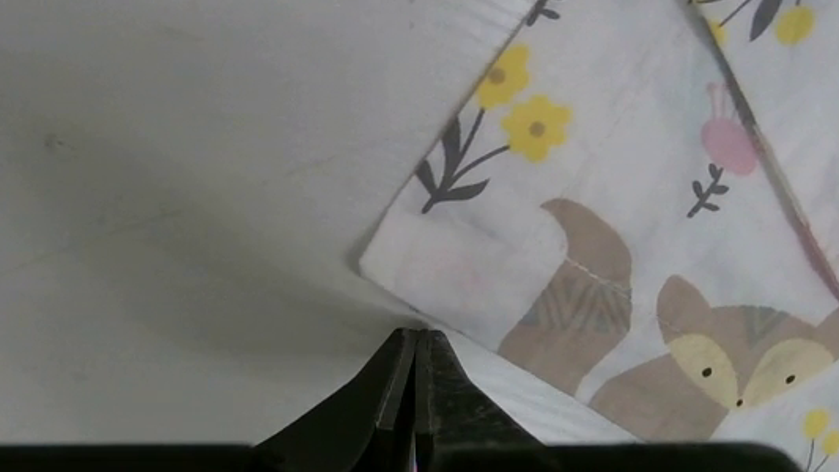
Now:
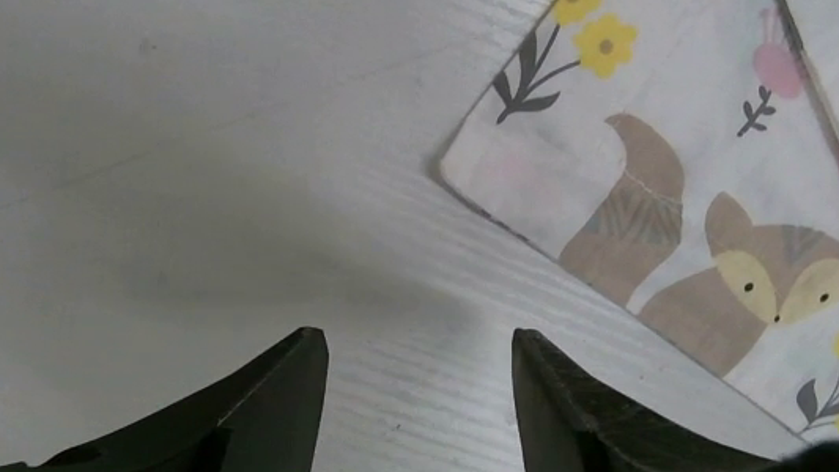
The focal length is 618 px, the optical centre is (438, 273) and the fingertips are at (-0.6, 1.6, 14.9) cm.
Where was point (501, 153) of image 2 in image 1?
[428, 245]
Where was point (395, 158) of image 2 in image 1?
[312, 255]
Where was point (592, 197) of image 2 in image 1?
[531, 286]
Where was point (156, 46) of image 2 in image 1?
[62, 141]
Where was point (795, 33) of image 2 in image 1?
[746, 107]
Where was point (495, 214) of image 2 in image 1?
[424, 309]
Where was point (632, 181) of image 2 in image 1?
[574, 268]
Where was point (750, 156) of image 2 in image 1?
[702, 237]
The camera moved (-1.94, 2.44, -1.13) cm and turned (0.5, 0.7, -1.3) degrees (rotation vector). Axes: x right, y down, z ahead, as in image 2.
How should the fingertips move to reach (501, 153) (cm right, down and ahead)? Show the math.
Match in image 1: (428, 245)
Lens distortion: small
With the camera's turn undone = (428, 245) rotated by (-0.5, -0.7, 1.3) degrees = (421, 250)
Disparity in y = 250 - 153 = 97 px
Pixels from centre = 250 - 273 = -23 px
Depth = (focal length · move down - pixels from centre · move ahead) / disparity = (618 · 2.44 - (-23) · (-1.13)) / 97 = (1507.92 - 25.99) / 97 = 1481.93 / 97 = 15.3 cm
Right of the camera = (x - centre x) · depth / focal length = (501 - 438) · 15.3 / 618 = 1.6 cm
Down from the camera = (y - centre y) · depth / focal length = (153 - 273) · 15.3 / 618 = -3.0 cm
Offset = (right, down, depth) - fingertips = (1.6, -3.0, 15.3) - (-0.6, 1.6, 14.9) = (2.2, -4.6, 0.4) cm
Between the fingers? no
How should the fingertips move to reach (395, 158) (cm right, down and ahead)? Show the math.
Match in image 1: (312, 255)
Lens distortion: small
With the camera's turn undone = (312, 255) rotated by (-0.5, -0.7, 1.3) degrees = (305, 257)
Disparity in y = 257 - 158 = 99 px
Pixels from centre = 257 - 273 = -16 px
Depth = (focal length · move down - pixels from centre · move ahead) / disparity = (618 · 2.44 - (-16) · (-1.13)) / 99 = (1507.92 - 18.08) / 99 = 1489.84 / 99 = 15.0 cm
Right of the camera = (x - centre x) · depth / focal length = (395 - 438) · 15.0 / 618 = -1.0 cm
Down from the camera = (y - centre y) · depth / focal length = (158 - 273) · 15.0 / 618 = -2.8 cm
Offset = (right, down, depth) - fingertips = (-1.0, -2.8, 15.0) - (-0.6, 1.6, 14.9) = (-0.4, -4.4, 0.1) cm
Between the fingers? no
